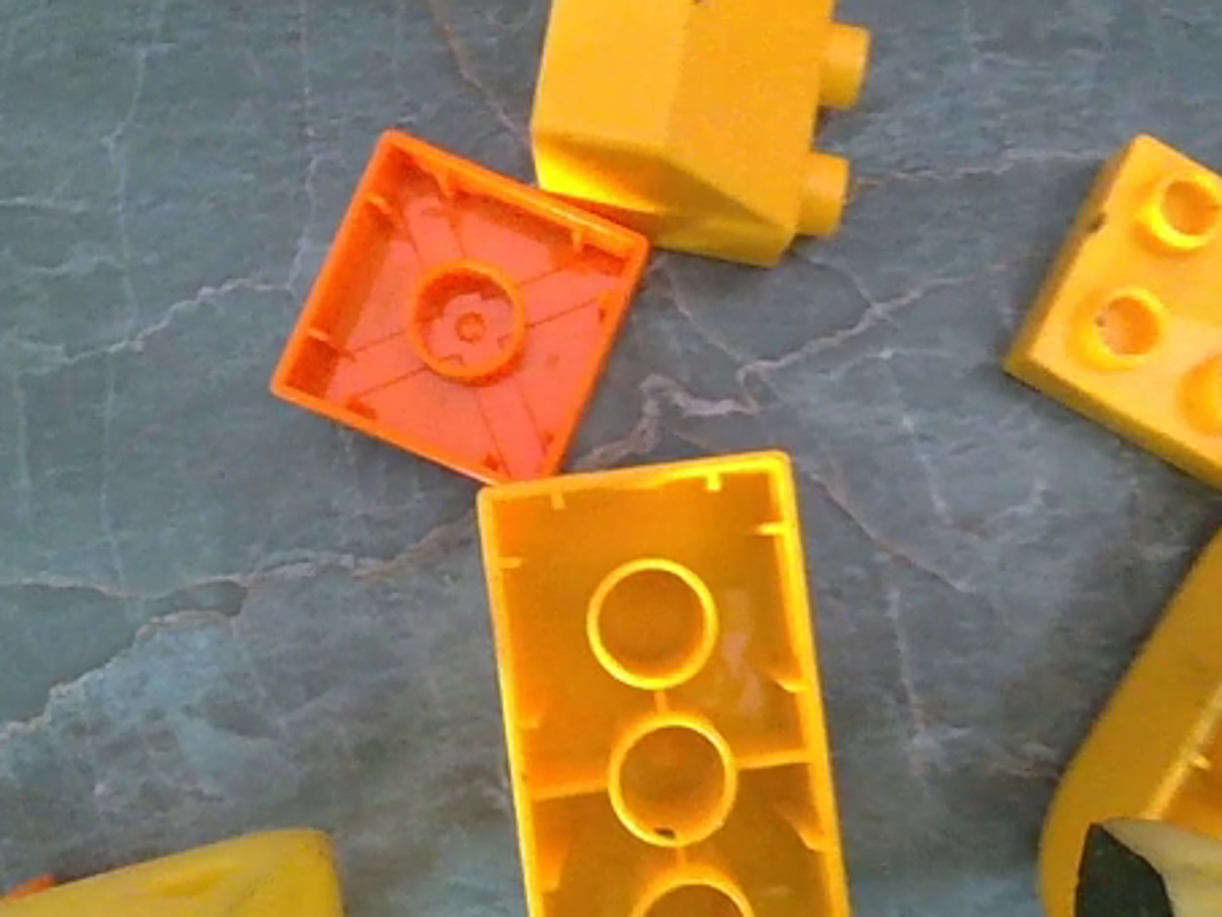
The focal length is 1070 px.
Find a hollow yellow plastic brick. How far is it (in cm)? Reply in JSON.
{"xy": [693, 52], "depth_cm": 10.1}
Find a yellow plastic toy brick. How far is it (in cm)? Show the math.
Position in the image: (647, 585)
Edges: (518, 809), (829, 769)
Size in pixels = sqrt((829 - 518)**2 + (809 - 769)**2) = 314 px
Actual size ~ 3.2 cm
Depth = focal length * actual size / size in pixels = 1070 * 3.2 / 314 = 10.9 cm
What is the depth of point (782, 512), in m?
0.108
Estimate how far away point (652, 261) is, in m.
0.131
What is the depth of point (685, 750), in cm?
11.2
